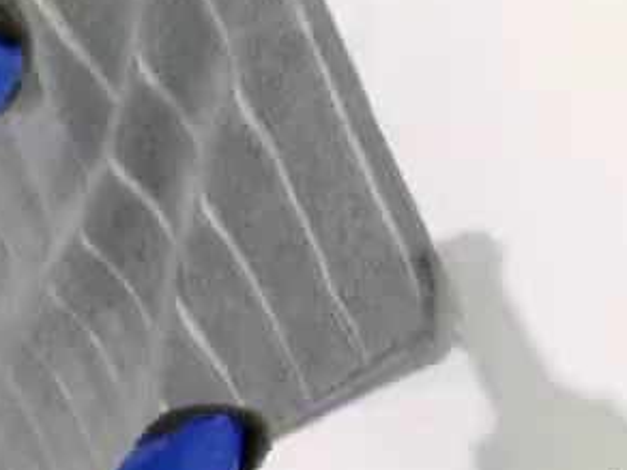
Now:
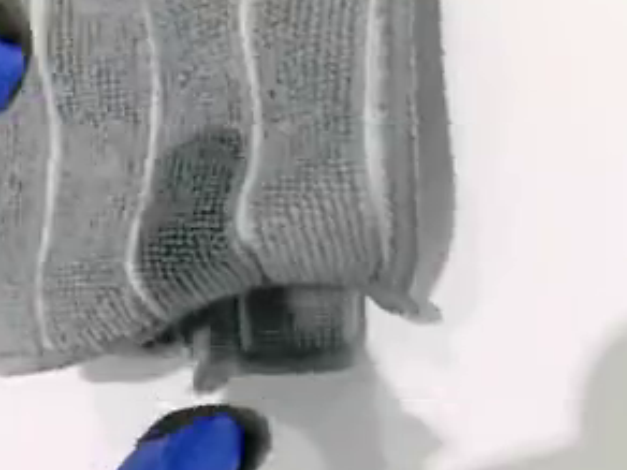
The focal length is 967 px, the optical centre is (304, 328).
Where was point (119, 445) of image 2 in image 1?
[289, 454]
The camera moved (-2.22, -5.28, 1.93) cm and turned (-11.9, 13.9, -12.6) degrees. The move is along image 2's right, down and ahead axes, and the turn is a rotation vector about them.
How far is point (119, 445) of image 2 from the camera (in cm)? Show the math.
Same point in image 1: (289, 454)
Lens distortion: small
Corrected for the turn = (289, 454) rotated by (11.9, -13.9, 12.6) degrees = (45, 221)
Shift in y = 221 − 445 = -224 px
Pixels from centre = 221 − 328 = -107 px
Depth = (focal length × move down − pixels from centre × move ahead) ÷ shift = (967 × (-5.28) − (-107) × 1.93) ÷ (-224) = (-5105.76 − (-206.51)) ÷ (-224) = -4899.25 ÷ (-224) = 21.9 cm
